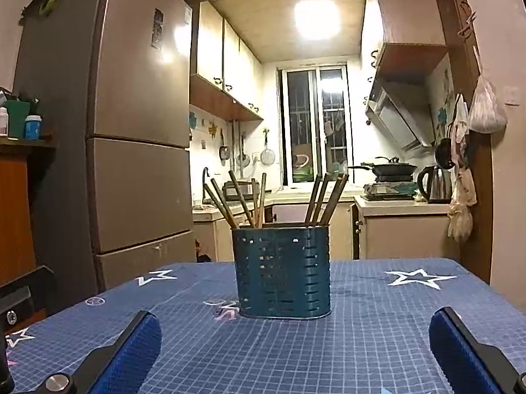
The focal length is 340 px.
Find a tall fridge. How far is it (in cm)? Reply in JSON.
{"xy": [105, 69], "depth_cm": 84.8}
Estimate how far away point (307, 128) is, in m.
3.66
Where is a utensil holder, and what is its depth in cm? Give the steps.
Location: (281, 261)
Opposite edges: (236, 273), (329, 270)
Size in pixels = sqrt((329 - 236)**2 + (273 - 270)**2) = 93 px
Actual size ~ 14.2 cm
Distance = focal length * actual size / size in pixels = 340 * 14.2 / 93 = 51.9 cm
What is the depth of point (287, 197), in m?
3.31
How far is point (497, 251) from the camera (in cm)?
129.5
